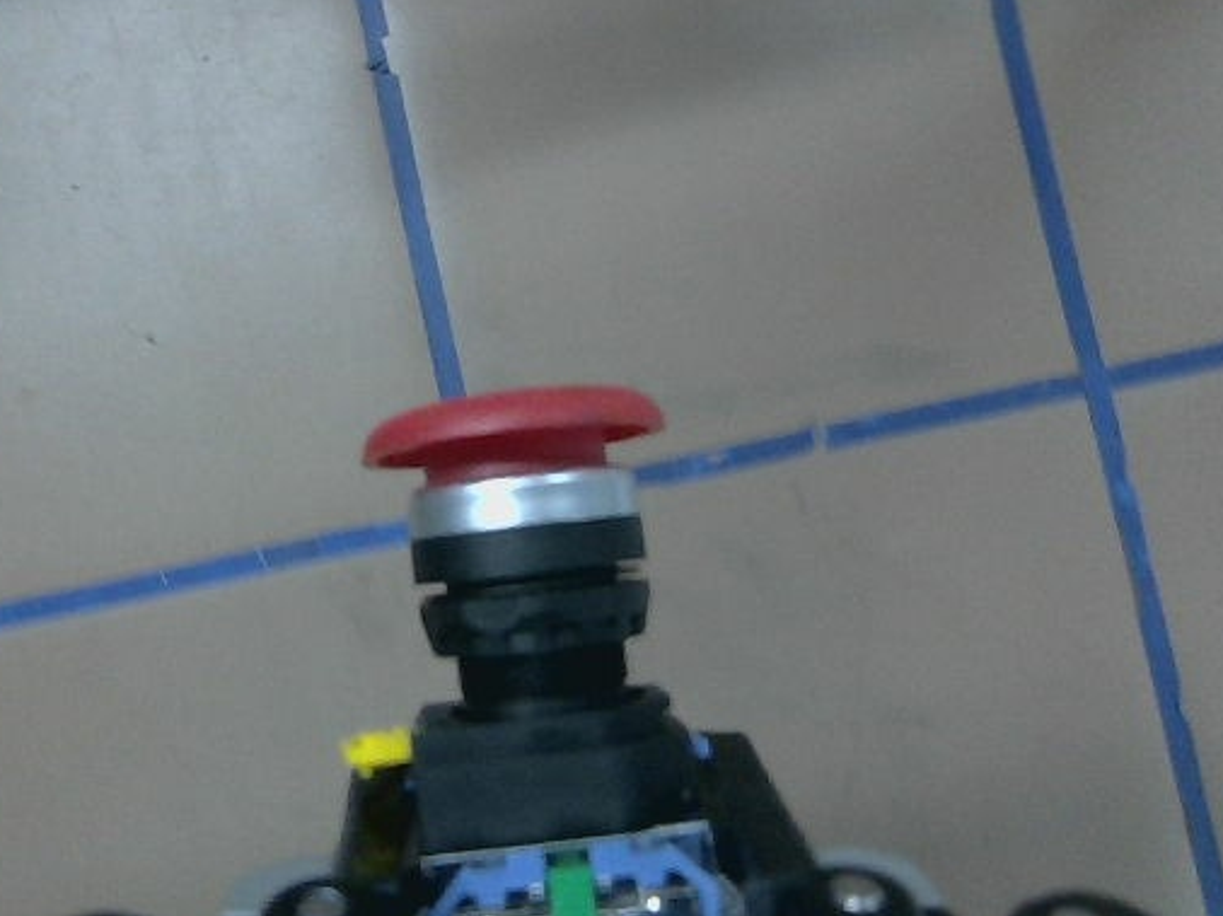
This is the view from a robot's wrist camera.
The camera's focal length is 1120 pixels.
- width of the red cap in scene: 1.0 centimeters
- camera-to-red cap distance: 13.2 centimeters
